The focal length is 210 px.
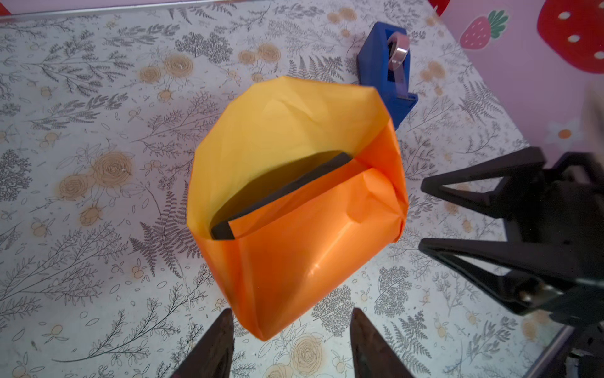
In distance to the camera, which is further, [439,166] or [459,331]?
[439,166]

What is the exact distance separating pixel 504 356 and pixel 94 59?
68.1 centimetres

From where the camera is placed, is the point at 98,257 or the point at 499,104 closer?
the point at 98,257

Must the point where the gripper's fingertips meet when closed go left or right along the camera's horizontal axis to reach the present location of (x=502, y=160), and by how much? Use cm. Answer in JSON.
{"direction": "right", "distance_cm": 17.4}

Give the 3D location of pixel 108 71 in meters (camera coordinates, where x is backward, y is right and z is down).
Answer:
(-0.283, -0.249, -0.157)

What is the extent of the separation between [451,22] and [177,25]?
2.097 ft

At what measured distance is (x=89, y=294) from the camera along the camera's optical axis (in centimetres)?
21.4

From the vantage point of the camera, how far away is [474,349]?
28.8 centimetres

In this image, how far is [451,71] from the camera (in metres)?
0.46

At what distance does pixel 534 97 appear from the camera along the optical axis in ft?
1.47

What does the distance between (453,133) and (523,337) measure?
321 millimetres

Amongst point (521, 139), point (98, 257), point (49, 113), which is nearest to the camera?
point (98, 257)

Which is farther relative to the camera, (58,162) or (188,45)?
(188,45)

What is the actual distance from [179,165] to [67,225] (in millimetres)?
125

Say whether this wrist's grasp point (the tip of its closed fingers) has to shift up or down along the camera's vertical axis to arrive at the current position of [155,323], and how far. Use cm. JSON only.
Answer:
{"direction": "down", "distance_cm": 7.2}

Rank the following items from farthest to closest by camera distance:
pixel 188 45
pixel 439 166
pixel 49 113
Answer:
pixel 439 166 > pixel 188 45 > pixel 49 113

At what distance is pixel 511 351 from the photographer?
300 millimetres

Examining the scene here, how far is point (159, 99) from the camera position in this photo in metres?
0.29

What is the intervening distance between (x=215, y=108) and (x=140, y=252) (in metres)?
0.20

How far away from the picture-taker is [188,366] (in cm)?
6.3

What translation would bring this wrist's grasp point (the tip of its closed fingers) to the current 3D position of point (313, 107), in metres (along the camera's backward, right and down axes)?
(-0.046, 0.012, -0.106)

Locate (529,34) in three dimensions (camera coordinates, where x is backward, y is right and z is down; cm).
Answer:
(-42.8, 47.5, -30.6)

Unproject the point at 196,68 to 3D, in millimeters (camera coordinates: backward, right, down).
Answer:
(-314, -146, -178)

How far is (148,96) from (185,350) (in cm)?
29.6

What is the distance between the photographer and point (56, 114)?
25.3 centimetres

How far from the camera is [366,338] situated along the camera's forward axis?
74 millimetres

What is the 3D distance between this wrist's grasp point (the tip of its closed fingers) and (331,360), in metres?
0.20
